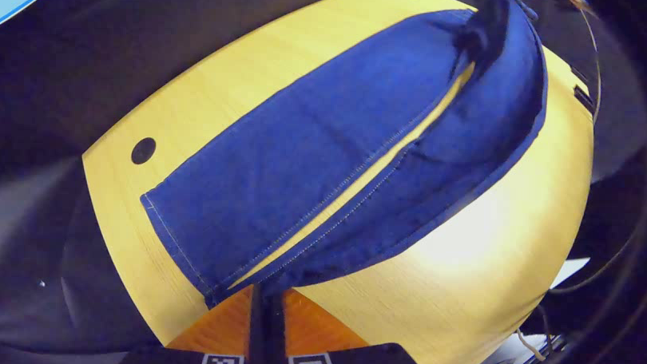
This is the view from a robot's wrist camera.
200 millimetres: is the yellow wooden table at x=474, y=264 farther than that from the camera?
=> Yes
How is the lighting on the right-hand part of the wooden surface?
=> Bright, with washed-out glare
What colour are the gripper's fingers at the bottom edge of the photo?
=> The gripper's fingers are orange.
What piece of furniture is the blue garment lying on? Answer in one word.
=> Table
